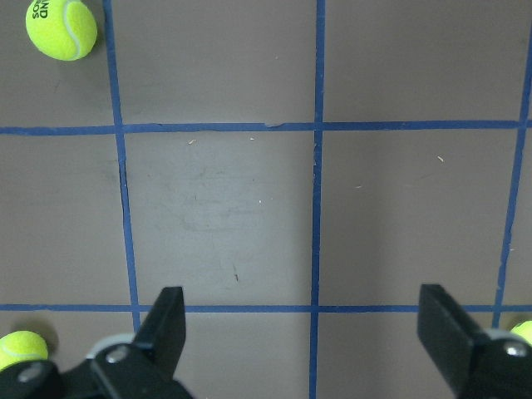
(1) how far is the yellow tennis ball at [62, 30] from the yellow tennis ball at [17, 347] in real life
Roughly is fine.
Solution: 38 cm
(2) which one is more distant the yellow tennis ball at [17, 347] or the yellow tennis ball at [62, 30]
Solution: the yellow tennis ball at [17, 347]
